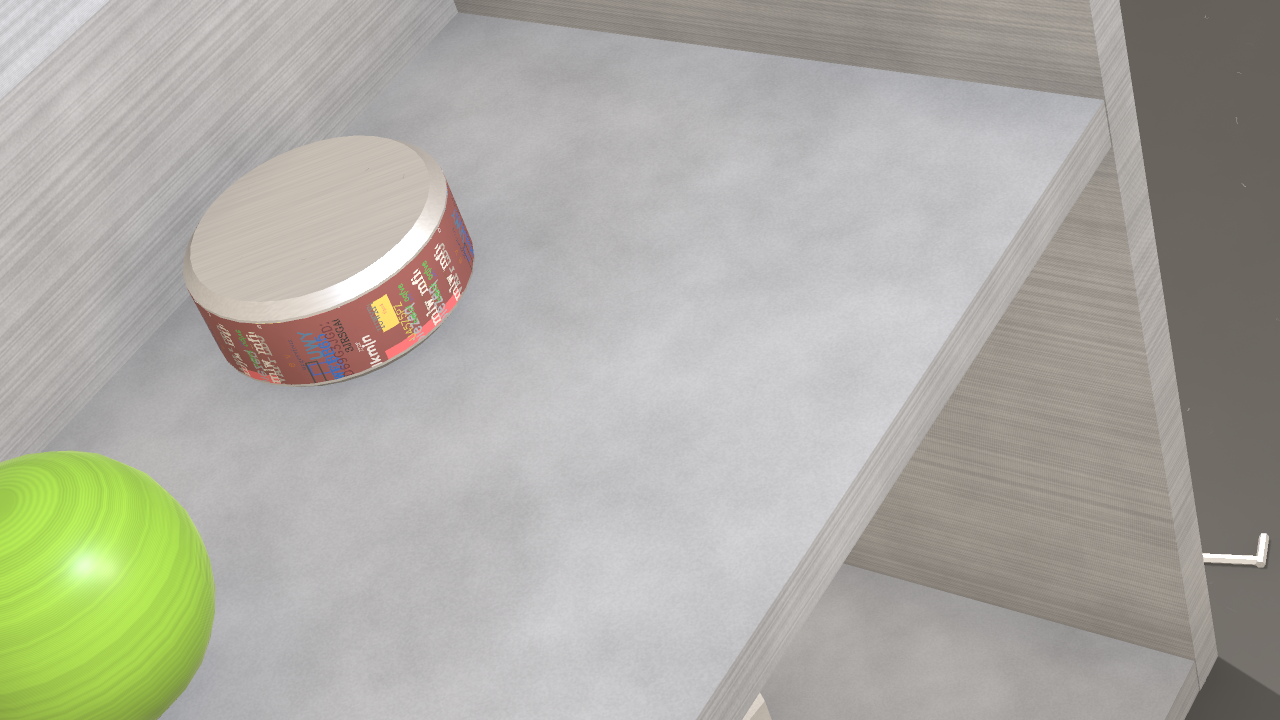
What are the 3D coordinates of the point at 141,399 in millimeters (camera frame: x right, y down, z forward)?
(-154, 12, 682)

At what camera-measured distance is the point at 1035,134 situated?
0.659m

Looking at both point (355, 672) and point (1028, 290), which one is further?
point (1028, 290)

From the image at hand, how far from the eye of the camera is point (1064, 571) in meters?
0.840

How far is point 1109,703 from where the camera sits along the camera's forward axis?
0.832 metres

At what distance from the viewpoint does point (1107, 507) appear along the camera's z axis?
0.799 m

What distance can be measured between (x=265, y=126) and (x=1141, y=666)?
0.387 m

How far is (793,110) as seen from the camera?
70.0cm

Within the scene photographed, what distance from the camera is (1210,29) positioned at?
1145 mm

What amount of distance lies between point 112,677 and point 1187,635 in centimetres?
44.3

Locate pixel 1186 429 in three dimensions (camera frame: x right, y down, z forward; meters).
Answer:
(0.235, 0.030, 0.947)

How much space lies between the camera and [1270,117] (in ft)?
3.549

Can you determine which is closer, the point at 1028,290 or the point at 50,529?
the point at 50,529

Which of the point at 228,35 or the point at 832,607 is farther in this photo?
the point at 832,607

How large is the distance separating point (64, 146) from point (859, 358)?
248 millimetres

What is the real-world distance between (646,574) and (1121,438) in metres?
0.260

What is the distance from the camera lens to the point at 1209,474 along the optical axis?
925 millimetres

